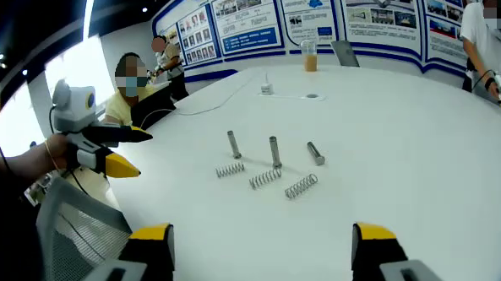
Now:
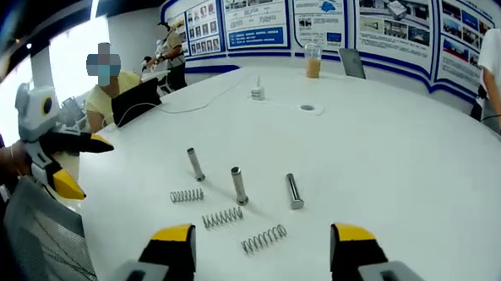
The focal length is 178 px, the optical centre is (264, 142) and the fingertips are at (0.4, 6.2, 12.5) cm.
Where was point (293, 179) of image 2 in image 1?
[313, 145]
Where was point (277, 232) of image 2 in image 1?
[310, 179]
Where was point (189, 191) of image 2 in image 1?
[232, 165]
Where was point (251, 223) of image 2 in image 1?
[287, 178]
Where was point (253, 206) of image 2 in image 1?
[286, 168]
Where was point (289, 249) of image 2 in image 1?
[320, 194]
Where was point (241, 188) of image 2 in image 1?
[276, 154]
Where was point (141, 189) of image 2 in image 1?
[184, 173]
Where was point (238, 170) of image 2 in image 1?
[275, 139]
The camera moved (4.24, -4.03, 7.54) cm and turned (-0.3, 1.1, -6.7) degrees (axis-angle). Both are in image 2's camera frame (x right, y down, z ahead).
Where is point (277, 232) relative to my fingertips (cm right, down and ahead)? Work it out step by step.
In image 1: (310, 179)
Lens distortion: too large to triangulate
Depth: about 19.1 cm
Right of the camera: about 1.6 cm
Down from the camera: about 10.6 cm
Offset = (right, down, depth) - fingertips = (1.6, 10.6, 19.1) - (0.4, 6.2, 12.5) = (1.2, 4.4, 6.6) cm
Is that point where the fingertips would close? no
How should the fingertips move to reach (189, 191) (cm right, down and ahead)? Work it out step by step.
In image 1: (232, 165)
Lens distortion: too large to triangulate
Depth: about 24.4 cm
Right of the camera: about -11.2 cm
Down from the camera: about 7.3 cm
Offset = (right, down, depth) - fingertips = (-11.2, 7.3, 24.4) - (0.4, 6.2, 12.5) = (-11.6, 1.1, 11.9) cm
Is that point where the fingertips would close? no
